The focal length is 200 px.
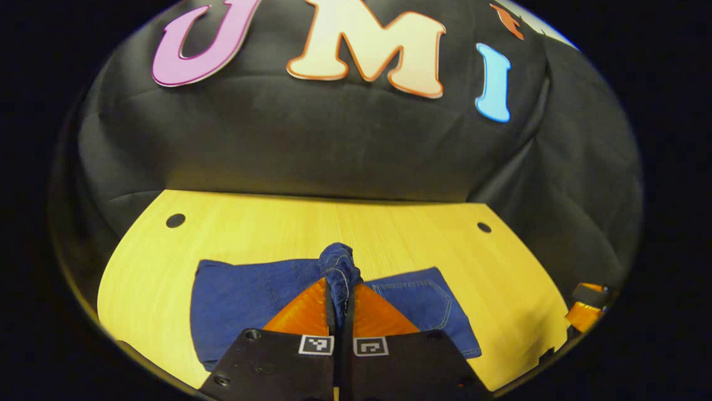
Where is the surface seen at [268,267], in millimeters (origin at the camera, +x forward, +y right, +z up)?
(256, -126, -110)

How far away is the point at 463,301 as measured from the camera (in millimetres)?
255

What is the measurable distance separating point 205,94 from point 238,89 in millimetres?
77

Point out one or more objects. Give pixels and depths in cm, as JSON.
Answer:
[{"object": "jeans", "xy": [245, 297], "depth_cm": 19.9}]

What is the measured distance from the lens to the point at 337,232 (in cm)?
36.7

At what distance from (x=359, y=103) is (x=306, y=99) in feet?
0.337

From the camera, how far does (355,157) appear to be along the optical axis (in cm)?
43.5

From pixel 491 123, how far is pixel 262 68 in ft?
1.908

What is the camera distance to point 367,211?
1.478 ft

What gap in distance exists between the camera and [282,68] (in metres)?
0.273

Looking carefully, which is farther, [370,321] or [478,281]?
[478,281]

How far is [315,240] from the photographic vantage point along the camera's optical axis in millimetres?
335

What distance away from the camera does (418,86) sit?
331 millimetres

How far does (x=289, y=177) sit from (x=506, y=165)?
2.307ft

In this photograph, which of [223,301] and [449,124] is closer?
[223,301]

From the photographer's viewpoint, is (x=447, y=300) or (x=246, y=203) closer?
(x=447, y=300)

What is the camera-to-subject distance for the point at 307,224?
370mm

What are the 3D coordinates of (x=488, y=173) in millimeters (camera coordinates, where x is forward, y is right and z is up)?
(559, 445, 103)
